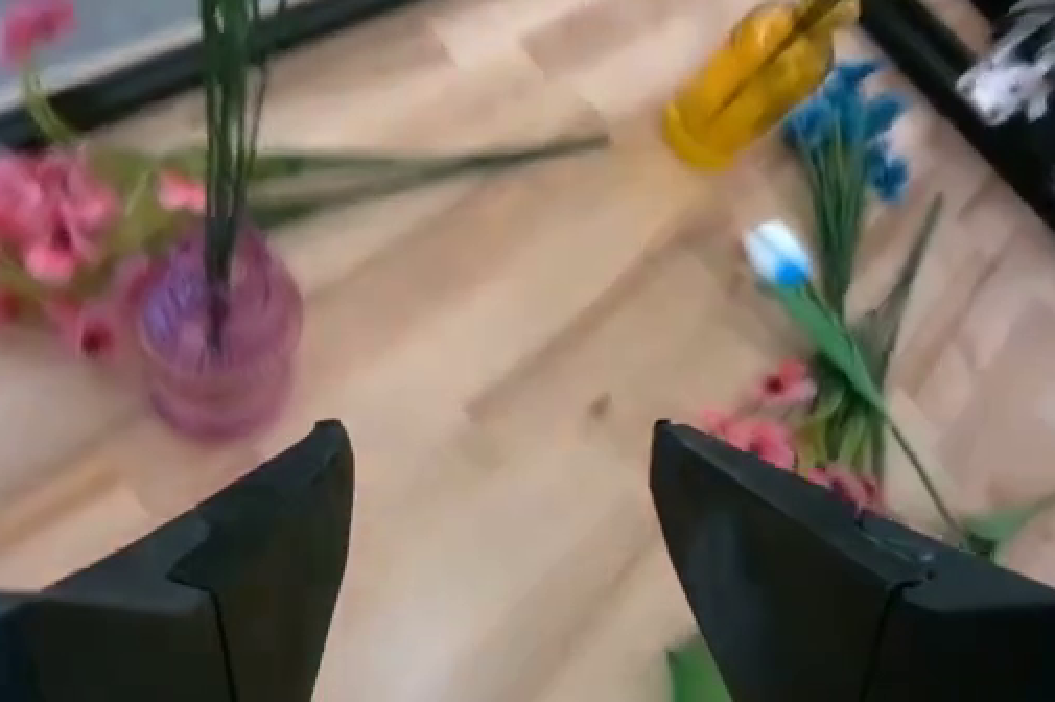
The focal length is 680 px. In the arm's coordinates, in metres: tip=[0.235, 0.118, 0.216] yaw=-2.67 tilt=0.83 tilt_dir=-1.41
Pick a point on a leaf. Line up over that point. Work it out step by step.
Leaf: at (694, 671)
Where the gripper would land: (314, 573)
Error right in the picture ≈ 0.187 m
Error up in the picture ≈ -0.044 m
Picture right, in the arm's axes = (cos(yaw), sin(yaw)) = (cos(-2.67), sin(-2.67)) = (-0.891, -0.454)
Picture up, in the arm's axes = (-sin(yaw), cos(yaw)) = (0.454, -0.891)
Move = error right × picture right + error up × picture up = 0.187 × (-0.891, -0.454) + (-0.044) × (0.454, -0.891) = (-0.187, -0.046) m
New position = tip + move = (0.235, 0.118) + (-0.187, -0.046) = (0.048, 0.072) m
Length of the move = √((-0.187)² + (-0.046)²) = 0.193 m
Lined up already (within 0.02 m)? 0.193 ≥ 0.02, so no
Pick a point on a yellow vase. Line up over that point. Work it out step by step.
Yellow vase: at (744, 88)
Where the gripper would land: (314, 573)
Error right in the picture ≈ 0.238 m
Error up in the picture ≈ 0.287 m
Picture right, in the arm's axes = (cos(yaw), sin(yaw)) = (cos(-2.67), sin(-2.67)) = (-0.891, -0.454)
Picture up, in the arm's axes = (-sin(yaw), cos(yaw)) = (0.454, -0.891)
Move = error right × picture right + error up × picture up = 0.238 × (-0.891, -0.454) + 0.287 × (0.454, -0.891) = (-0.082, -0.364) m
New position = tip + move = (0.235, 0.118) + (-0.082, -0.364) = (0.153, -0.246) m
Length of the move = √((-0.082)² + (-0.364)²) = 0.373 m
Lined up already (within 0.02 m)? 0.373 ≥ 0.02, so no
